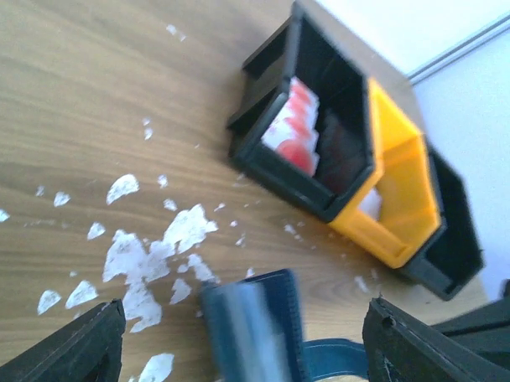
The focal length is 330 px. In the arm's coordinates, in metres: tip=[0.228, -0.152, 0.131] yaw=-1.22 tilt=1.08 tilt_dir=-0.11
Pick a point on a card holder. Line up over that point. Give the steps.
Card holder: at (262, 336)
Going straight down, the gripper lands at: (99, 344)
Error right in the picture ≈ 0.057 m
Error up in the picture ≈ 0.002 m
Picture right, in the arm's axes = (cos(yaw), sin(yaw)) = (cos(-1.22), sin(-1.22)) = (0.344, -0.939)
Picture up, in the arm's axes = (-sin(yaw), cos(yaw)) = (0.939, 0.344)
Move = error right * picture right + error up * picture up = 0.057 * (0.344, -0.939) + 0.002 * (0.939, 0.344) = (0.021, -0.053) m
New position = tip + move = (0.228, -0.152) + (0.021, -0.053) = (0.249, -0.205) m
Length of the move = sqrt(0.021^2 + (-0.053)^2) = 0.057 m
Already lined up (within 0.02 m)? 0.057 >= 0.02, so no
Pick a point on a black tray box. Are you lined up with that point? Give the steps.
Black tray box: at (342, 84)
Going straight down, the gripper lands at: (99, 344)
Error right in the picture ≈ 0.204 m
Error up in the picture ≈ 0.282 m
Picture right, in the arm's axes = (cos(yaw), sin(yaw)) = (cos(-1.22), sin(-1.22)) = (0.344, -0.939)
Picture up, in the arm's axes = (-sin(yaw), cos(yaw)) = (0.939, 0.344)
Move = error right * picture right + error up * picture up = 0.204 * (0.344, -0.939) + 0.282 * (0.939, 0.344) = (0.335, -0.095) m
New position = tip + move = (0.228, -0.152) + (0.335, -0.095) = (0.563, -0.247) m
Length of the move = sqrt(0.335^2 + (-0.095)^2) = 0.348 m
Lined up (within 0.02 m)? 0.348 >= 0.02, so no
